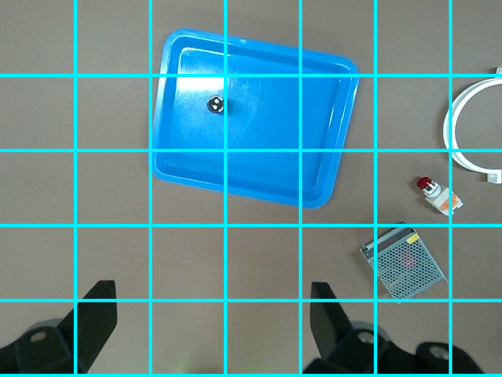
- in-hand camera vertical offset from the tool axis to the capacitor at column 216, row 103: 5.8 inches up.
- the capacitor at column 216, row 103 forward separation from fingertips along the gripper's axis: 15.8 inches.
